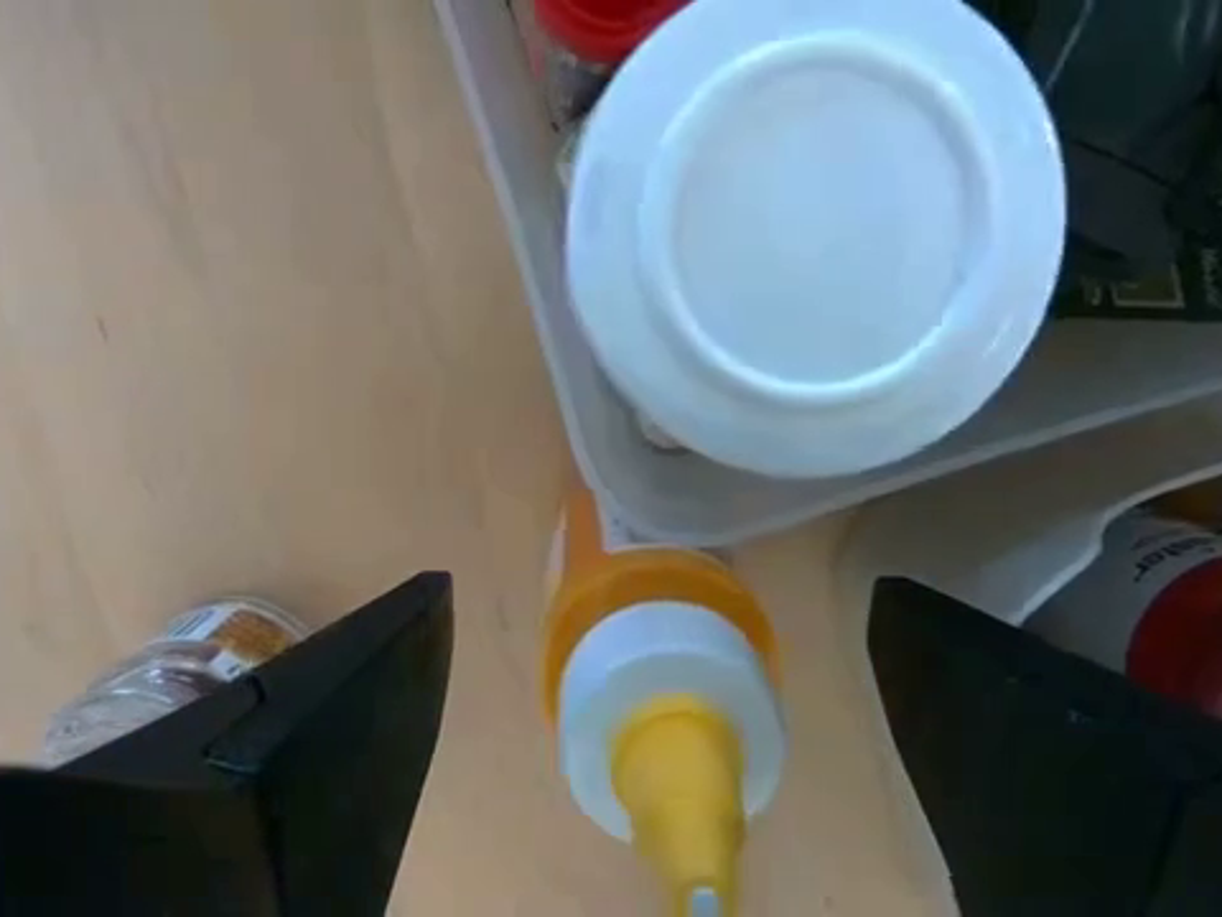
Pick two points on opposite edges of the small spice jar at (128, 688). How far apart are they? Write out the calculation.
Real size ≈ 5.3 cm
Opposite edges: (47, 732), (278, 609)
Size in pixels = √((278 - 47)² + (732 - 609)²) = 262 px
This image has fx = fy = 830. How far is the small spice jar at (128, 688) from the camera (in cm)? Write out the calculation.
Distance = focal length · real size / size in pixels = 830 · 5.3 / 262 = 16.8 cm
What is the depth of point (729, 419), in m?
0.08
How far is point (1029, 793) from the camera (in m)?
0.07
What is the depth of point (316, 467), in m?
0.19
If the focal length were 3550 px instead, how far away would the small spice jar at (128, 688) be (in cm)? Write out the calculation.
Distance = focal length · real size / size in pixels = 3550 · 5.3 / 262 = 71.8 cm
